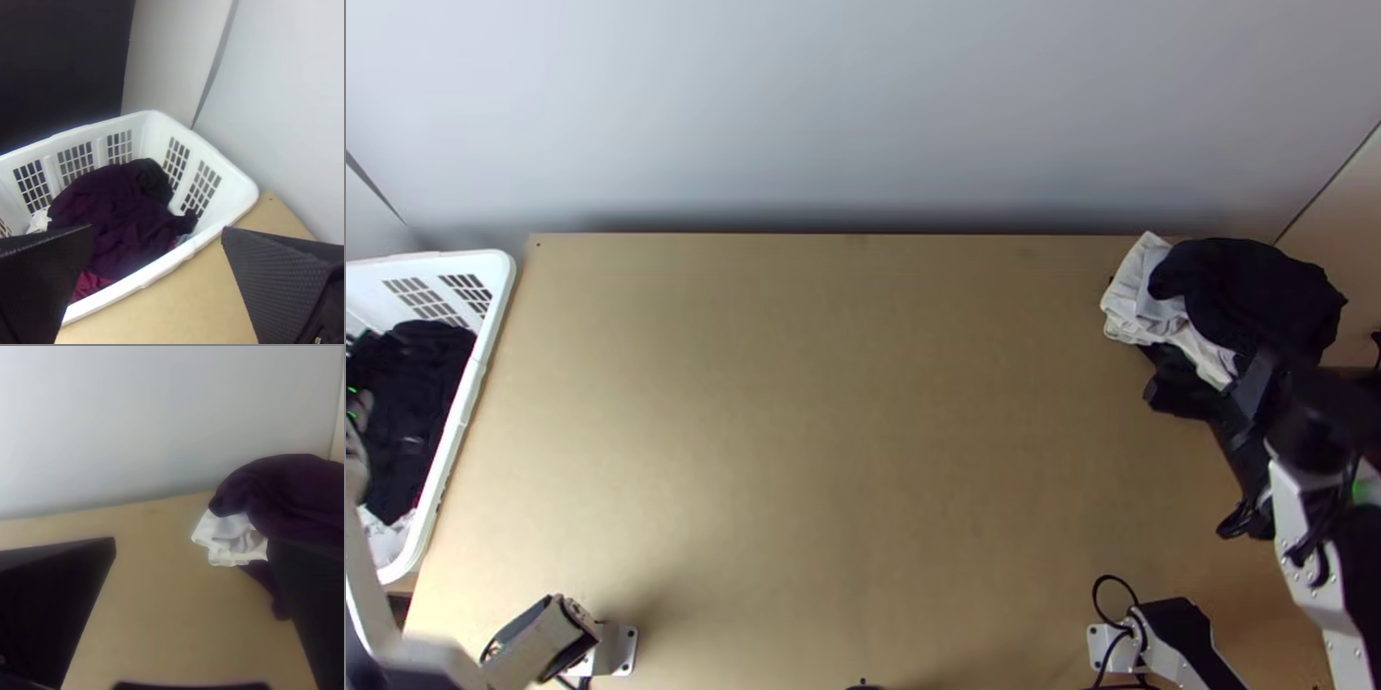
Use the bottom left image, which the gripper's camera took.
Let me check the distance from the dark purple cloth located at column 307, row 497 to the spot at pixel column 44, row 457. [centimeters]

61.7 cm

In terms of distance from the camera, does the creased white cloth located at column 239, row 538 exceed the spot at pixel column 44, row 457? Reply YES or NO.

NO

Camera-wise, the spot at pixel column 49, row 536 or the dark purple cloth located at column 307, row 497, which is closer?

the dark purple cloth located at column 307, row 497

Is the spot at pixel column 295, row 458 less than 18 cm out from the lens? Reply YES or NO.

NO

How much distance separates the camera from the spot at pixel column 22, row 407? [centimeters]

49.1 cm

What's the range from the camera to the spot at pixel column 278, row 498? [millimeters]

294 mm

